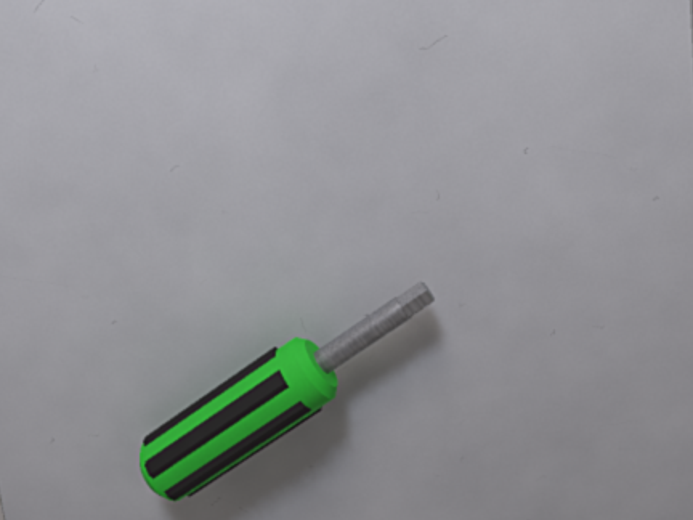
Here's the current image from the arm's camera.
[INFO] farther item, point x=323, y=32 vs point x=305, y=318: point x=305, y=318
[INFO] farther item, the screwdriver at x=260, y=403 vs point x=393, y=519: point x=393, y=519
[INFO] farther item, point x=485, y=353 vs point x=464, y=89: point x=485, y=353
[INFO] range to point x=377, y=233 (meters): 0.24
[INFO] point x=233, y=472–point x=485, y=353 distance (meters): 0.11
